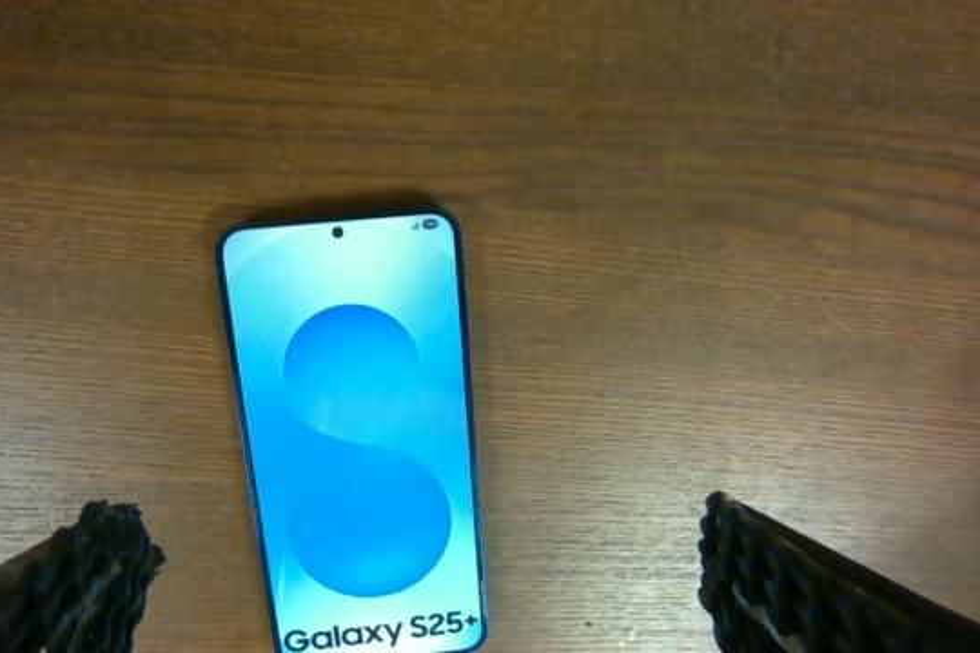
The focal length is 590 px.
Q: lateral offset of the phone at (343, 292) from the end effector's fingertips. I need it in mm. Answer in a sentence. Relative to the jaws, the side-to-side position of the phone at (343, 292) is 27 mm left.
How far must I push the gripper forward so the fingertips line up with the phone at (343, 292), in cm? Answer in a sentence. Along the gripper's pointing direction, the phone at (343, 292) lies ahead of the fingertips by 10.0 cm.
